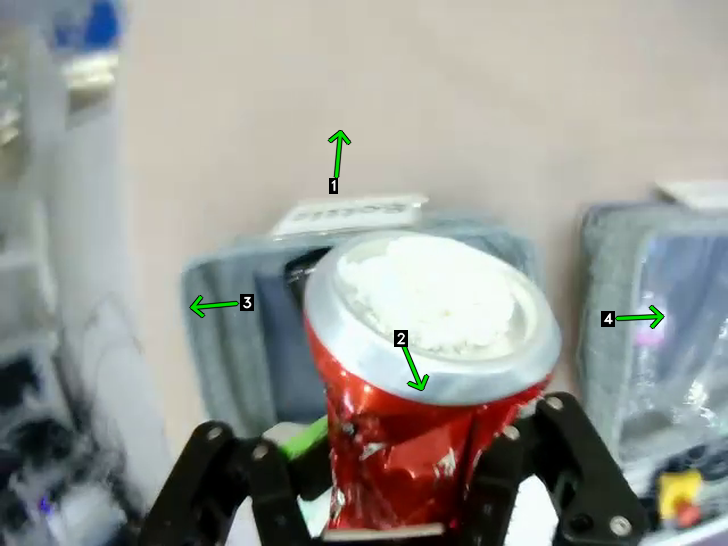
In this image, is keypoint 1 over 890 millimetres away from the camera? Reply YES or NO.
NO.

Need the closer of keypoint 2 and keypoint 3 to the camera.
keypoint 2

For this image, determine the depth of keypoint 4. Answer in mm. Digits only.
309

